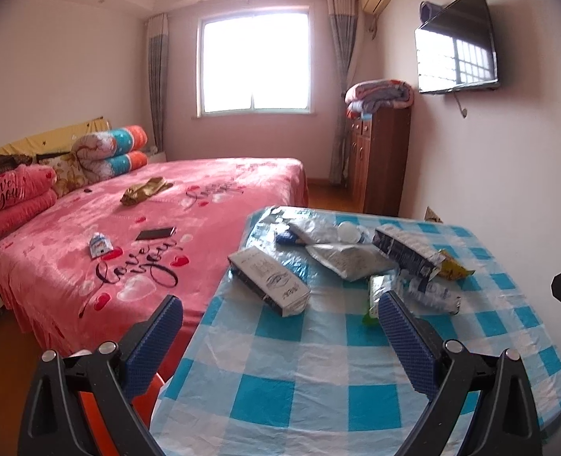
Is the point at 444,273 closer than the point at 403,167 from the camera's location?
Yes

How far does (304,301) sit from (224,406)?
0.558 feet

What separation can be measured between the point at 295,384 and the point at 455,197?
3.816 ft

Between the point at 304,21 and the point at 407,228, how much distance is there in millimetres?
2888

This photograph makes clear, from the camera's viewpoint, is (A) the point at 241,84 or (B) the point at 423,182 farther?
(A) the point at 241,84

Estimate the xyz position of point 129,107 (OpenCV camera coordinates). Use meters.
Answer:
(-1.896, -1.515, 2.335)

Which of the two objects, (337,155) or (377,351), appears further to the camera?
(337,155)

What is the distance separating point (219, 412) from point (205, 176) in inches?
54.89

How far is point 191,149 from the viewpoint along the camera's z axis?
9.439 feet

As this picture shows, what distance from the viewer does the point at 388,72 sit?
1864 millimetres

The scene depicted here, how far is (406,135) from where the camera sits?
5.015 feet

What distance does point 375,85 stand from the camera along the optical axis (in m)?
1.369

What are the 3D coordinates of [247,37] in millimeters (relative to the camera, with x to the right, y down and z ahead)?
(-399, -2330, 2272)

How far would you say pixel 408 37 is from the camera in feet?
3.987

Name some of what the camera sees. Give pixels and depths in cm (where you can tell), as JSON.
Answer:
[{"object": "bed", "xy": [133, 230], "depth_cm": 77.6}, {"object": "silver pouch", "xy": [343, 260], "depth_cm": 35.6}, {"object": "bright window", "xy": [253, 59]}, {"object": "white carton", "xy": [270, 282], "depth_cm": 32.8}]

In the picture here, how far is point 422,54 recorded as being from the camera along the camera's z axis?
94.5cm

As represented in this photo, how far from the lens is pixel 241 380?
0.216 metres

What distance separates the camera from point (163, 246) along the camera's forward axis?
26.14 inches
